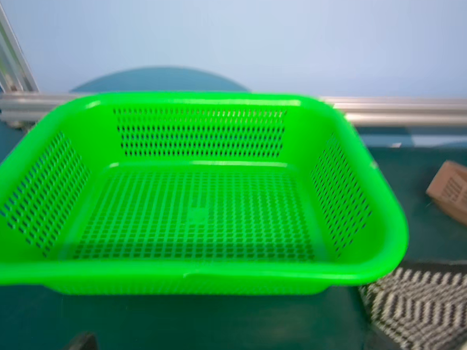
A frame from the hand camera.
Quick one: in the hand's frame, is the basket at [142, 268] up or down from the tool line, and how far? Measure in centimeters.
Down: 4.9 centimeters
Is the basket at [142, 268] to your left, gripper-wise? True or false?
True
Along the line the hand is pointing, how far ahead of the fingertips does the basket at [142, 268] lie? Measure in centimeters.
7.3 centimeters
